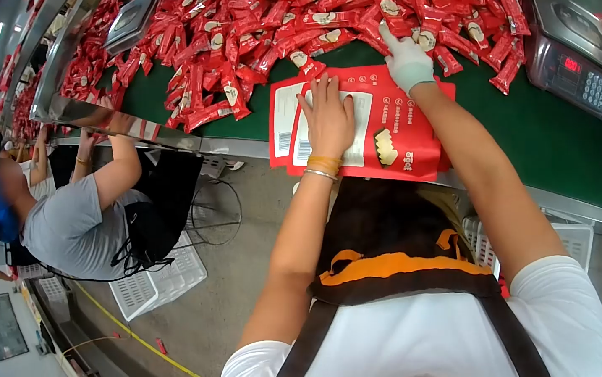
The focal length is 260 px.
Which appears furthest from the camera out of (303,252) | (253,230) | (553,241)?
(253,230)

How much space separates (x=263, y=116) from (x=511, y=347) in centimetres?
59.6

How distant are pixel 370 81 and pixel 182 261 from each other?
1.326 meters

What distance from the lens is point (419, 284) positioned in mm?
227

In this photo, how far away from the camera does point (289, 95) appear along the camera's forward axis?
54.4cm

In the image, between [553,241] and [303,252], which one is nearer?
[553,241]

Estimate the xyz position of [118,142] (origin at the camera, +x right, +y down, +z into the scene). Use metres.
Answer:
(-0.540, -0.141, 0.606)

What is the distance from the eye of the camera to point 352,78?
0.510 meters

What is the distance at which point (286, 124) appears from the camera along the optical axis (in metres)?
0.540

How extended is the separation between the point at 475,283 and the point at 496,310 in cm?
4.2

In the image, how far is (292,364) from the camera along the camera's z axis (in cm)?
20.6

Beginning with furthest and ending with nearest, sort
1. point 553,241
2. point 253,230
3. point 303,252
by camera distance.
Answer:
point 253,230, point 303,252, point 553,241

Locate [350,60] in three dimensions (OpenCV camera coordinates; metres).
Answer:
(0.104, -0.295, 0.533)

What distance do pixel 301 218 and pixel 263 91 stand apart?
337mm

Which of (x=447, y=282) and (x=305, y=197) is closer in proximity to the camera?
(x=447, y=282)

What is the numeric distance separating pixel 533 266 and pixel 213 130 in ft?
2.180

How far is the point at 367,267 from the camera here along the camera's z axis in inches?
11.71

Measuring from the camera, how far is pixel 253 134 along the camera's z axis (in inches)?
22.66

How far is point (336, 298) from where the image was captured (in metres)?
0.264

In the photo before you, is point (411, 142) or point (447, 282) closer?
point (447, 282)

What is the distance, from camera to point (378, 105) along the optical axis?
0.464m

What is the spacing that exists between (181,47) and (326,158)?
62.2cm

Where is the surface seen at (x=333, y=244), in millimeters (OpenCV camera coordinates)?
(67, 116, 522)
